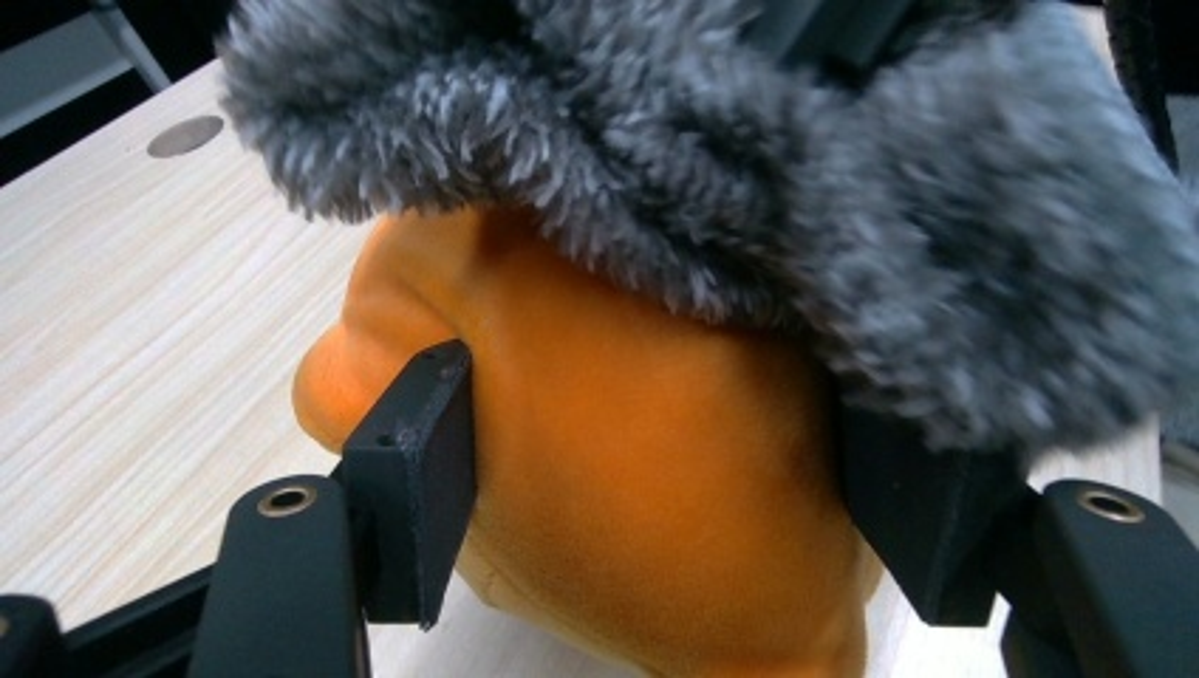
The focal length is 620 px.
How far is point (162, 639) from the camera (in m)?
0.062
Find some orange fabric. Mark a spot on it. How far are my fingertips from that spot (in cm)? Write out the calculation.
Where the fingertips would meet: at (651, 380), depth ≈ 11.4 cm
Orange fabric: at (663, 540), depth ≈ 8.4 cm
Forward = object depth - fingertip depth = 8.4 - 11.4 = -3.0 cm
Right of the fingertips ≈ -0.1 cm
Down from the fingertips ≈ 2.0 cm
Distance = √(forward² + right² + down²) = √((-3.0)² + (-0.1)² + 2.0²) = 3.6 cm
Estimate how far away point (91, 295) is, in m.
0.301
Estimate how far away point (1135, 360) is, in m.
0.066
